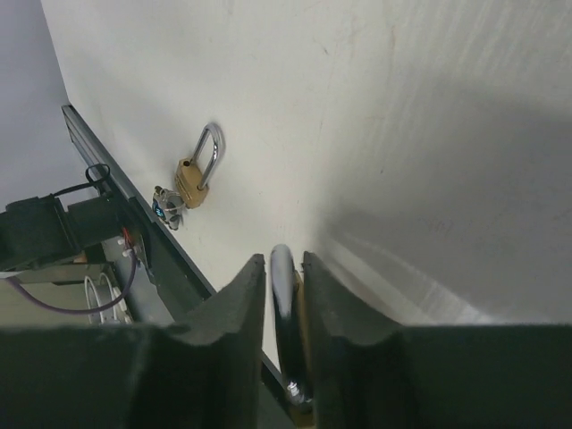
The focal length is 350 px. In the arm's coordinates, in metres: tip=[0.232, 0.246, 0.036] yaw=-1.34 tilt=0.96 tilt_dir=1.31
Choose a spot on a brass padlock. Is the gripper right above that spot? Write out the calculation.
Brass padlock: at (191, 182)
Going straight down, the gripper lands at: (326, 240)
Offset right in the picture: about -0.126 m
Offset up in the picture: about -0.007 m, after correcting for the viewing angle (in raw pixels, the point is above the landing spot)
Picture right, in the arm's axes = (cos(yaw), sin(yaw)) = (cos(-1.34), sin(-1.34)) = (0.229, -0.973)
Picture up, in the arm's axes = (-sin(yaw), cos(yaw)) = (0.973, 0.229)
Move = offset right * picture right + offset up * picture up = -0.126 * (0.229, -0.973) + (-0.007) * (0.973, 0.229) = (-0.036, 0.121) m
Goal = tip + move = (0.232, 0.246) + (-0.036, 0.121) = (0.196, 0.367) m
Length of the move = sqrt((-0.036)^2 + 0.121^2) = 0.126 m
Lined up (within 0.02 m)? 0.126 >= 0.02, so no
